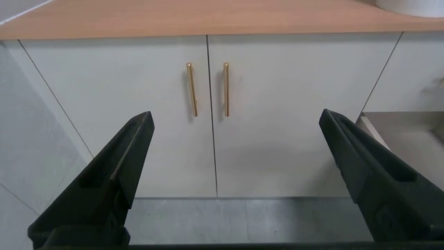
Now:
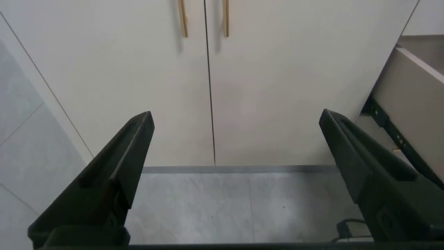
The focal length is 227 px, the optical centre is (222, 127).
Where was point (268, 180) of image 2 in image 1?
[262, 206]
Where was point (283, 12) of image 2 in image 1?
[271, 99]
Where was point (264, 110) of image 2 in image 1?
[258, 159]
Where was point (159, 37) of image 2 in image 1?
[174, 113]
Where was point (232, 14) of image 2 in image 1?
[232, 100]
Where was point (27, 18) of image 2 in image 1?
[74, 102]
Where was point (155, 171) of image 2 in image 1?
[165, 198]
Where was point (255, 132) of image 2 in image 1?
[251, 174]
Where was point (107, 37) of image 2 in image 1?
[134, 113]
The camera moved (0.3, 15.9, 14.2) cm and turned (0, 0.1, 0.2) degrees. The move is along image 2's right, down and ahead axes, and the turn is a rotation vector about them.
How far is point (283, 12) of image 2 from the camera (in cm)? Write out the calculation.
Match in image 1: (271, 99)
Lens distortion: small
With the camera's turn undone = (271, 99) rotated by (0, -0.1, -0.2) degrees = (270, 99)
Parallax in y = 99 - 12 = 87 px
Pixels from centre = 99 - 127 = -28 px
Depth = (focal length * move down - pixels from centre * move ahead) / parallax = (227 * 15.9 - (-28) * 14.2) / 87 = (3609.3 - (-397.6)) / 87 = 4006.9 / 87 = 46.1 cm
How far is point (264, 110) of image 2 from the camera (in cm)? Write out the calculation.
Match in image 1: (258, 159)
Lens distortion: small
With the camera's turn undone = (258, 159) rotated by (0, -0.1, -0.2) degrees = (258, 159)
Parallax in y = 159 - 110 = 49 px
Pixels from centre = 159 - 127 = 32 px
Depth = (focal length * move down - pixels from centre * move ahead) / parallax = (227 * 15.9 - 32 * 14.2) / 49 = (3609.3 - 454.4) / 49 = 3154.9 / 49 = 64.4 cm
